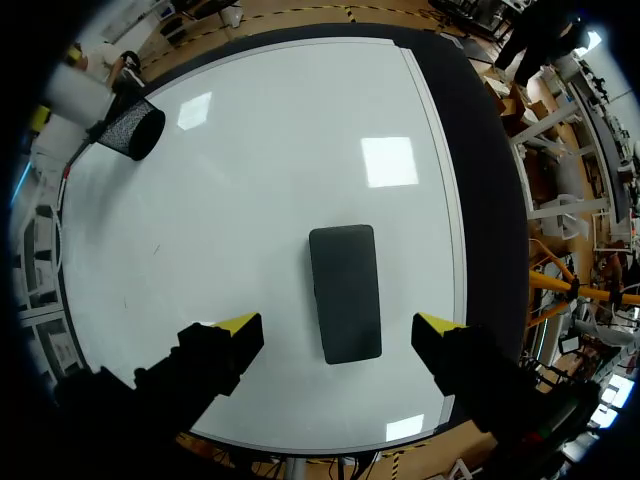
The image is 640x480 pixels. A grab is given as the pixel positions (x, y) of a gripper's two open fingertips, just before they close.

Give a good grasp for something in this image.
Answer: [[304, 294], [384, 286]]

